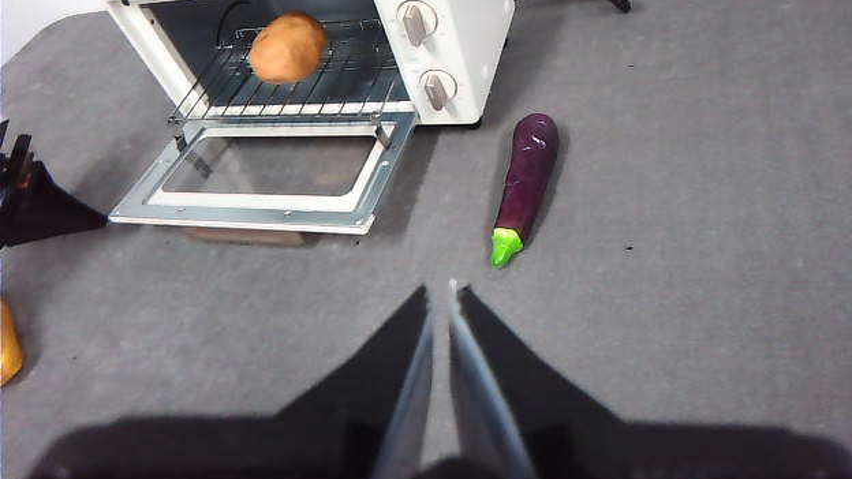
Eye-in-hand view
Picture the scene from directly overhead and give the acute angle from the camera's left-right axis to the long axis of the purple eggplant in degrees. 72°
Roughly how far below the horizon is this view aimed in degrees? 49°
